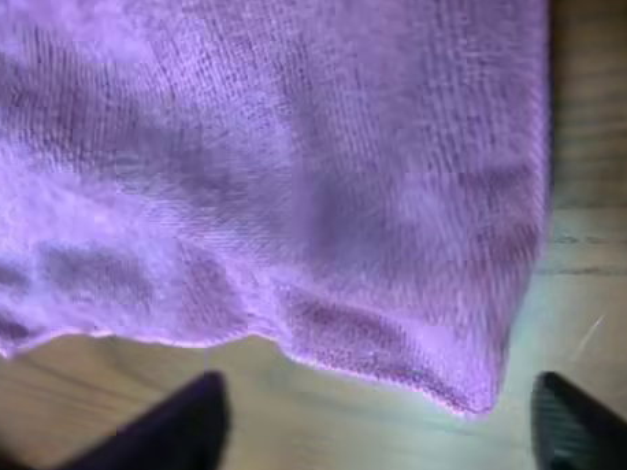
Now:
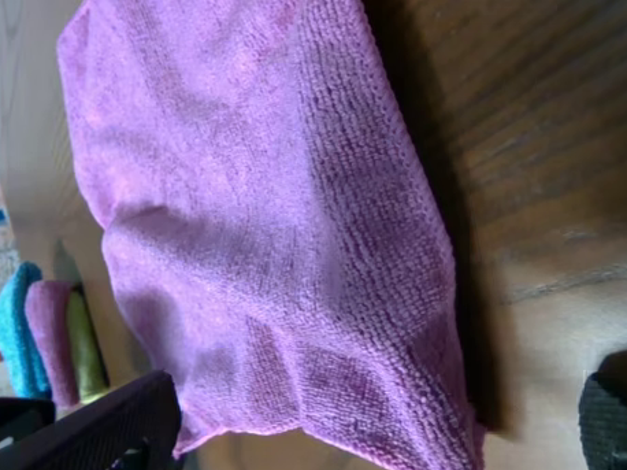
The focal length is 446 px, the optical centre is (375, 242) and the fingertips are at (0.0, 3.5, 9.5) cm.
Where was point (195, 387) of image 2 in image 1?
[70, 298]
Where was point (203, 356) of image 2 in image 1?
[62, 255]
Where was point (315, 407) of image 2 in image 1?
[320, 341]
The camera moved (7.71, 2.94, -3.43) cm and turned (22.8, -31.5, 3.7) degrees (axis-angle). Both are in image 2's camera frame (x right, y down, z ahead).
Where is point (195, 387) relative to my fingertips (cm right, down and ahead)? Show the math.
In image 1: (70, 298)
Lens distortion: small
With the camera's turn undone = (70, 298) rotated by (-22.8, 31.5, -3.7) degrees = (347, 484)
Parallax in x = 347 − 195 = 152 px
Pixels from centre = 347 − 375 = -28 px
Depth = (focal length × move right − pixels from centre × move ahead) / parallax = (446 × 7.71 − (-28) × (-3.43)) / 152 = (3438.66 − 96.04) / 152 = 3342.62 / 152 = 22.0 cm
Right of the camera = (x − centre x) × depth / focal length = (195 − 375) × 22.0 / 446 = -8.9 cm
Down from the camera = (y − centre y) × depth / focal length = (387 − 242) × 22.0 / 446 = 7.2 cm
Offset = (right, down, depth) − fingertips = (-8.9, 7.2, 22.0) − (0.0, 3.5, 9.5) = (-8.9, 3.7, 12.5) cm
Would closing now pinch that exact spot? no
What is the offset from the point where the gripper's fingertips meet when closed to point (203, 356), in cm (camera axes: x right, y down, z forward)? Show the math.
In image 1: (62, 255)
Lens distortion: small
With the camera's turn undone = (62, 255) rotated by (-22.8, 31.5, -3.7) degrees = (343, 439)
Parallax in x = 343 − 203 = 140 px
Pixels from centre = 343 − 375 = -32 px
Depth = (focal length × move right − pixels from centre × move ahead) / parallax = (446 × 7.71 − (-32) × (-3.43)) / 140 = (3438.66 − 109.76) / 140 = 3328.9 / 140 = 23.8 cm
Right of the camera = (x − centre x) × depth / focal length = (203 − 375) × 23.8 / 446 = -9.2 cm
Down from the camera = (y − centre y) × depth / focal length = (356 − 242) × 23.8 / 446 = 6.1 cm
Offset = (right, down, depth) − fingertips = (-9.2, 6.1, 23.8) − (0.0, 3.5, 9.5) = (-9.2, 2.6, 14.3) cm
Would closing now pinch that exact spot? no
